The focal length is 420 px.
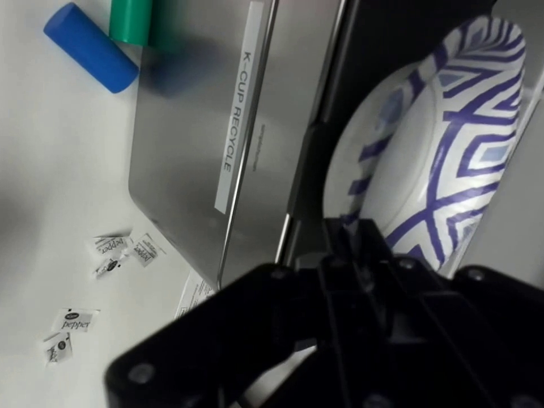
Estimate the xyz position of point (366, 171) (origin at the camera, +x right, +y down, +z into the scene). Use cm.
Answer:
(3.7, -1.2, 16.2)

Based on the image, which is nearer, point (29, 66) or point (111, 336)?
point (29, 66)

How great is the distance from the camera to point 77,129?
332 millimetres

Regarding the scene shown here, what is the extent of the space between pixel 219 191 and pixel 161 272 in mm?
218

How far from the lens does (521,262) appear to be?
20.35 inches

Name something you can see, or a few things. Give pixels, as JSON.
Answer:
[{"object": "bowl", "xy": [466, 130]}]

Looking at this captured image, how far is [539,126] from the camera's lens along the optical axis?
48.0 centimetres

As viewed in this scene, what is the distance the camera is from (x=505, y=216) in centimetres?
52.9

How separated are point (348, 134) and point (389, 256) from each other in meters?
0.06

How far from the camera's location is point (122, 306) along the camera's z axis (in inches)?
16.62

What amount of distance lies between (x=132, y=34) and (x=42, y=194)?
0.15 meters

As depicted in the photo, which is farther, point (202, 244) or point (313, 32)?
point (202, 244)

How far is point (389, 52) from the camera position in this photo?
18.6 cm

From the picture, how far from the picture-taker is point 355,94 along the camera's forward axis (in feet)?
0.60

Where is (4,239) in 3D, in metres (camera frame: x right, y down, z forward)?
(-0.214, 0.029, 0.333)

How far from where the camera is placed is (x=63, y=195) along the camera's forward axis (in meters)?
0.35

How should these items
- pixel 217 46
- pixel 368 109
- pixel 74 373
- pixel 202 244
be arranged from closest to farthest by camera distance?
pixel 368 109
pixel 217 46
pixel 202 244
pixel 74 373

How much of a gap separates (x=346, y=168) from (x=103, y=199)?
0.872 feet
